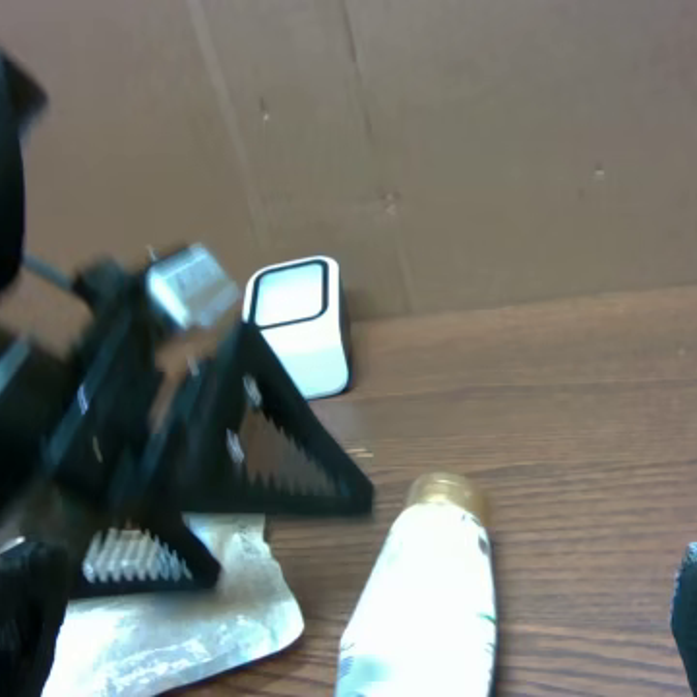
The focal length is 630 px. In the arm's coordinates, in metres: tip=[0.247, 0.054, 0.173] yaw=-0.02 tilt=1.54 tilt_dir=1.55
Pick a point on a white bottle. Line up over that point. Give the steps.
White bottle: at (421, 630)
Where the gripper would land: below the image
Offset right in the image ≈ -0.009 m
Offset up in the image ≈ 0.101 m
Image right, in the arm's axes = (cos(yaw), sin(yaw)) = (cos(-0.02), sin(-0.02)) = (1.000, -0.020)
Image up, in the arm's axes = (-sin(yaw), cos(yaw)) = (0.020, 1.000)
Move = offset right · image right + offset up · image up = -0.009 · (1.000, -0.020) + 0.101 · (0.020, 1.000) = (-0.007, 0.101) m
Target = tip + move = (0.247, 0.054) + (-0.007, 0.101) = (0.240, 0.155) m
Length of the move = √((-0.007)² + 0.101²) = 0.101 m
Lined up already (within 0.02 m)? 0.101 ≥ 0.02, so no
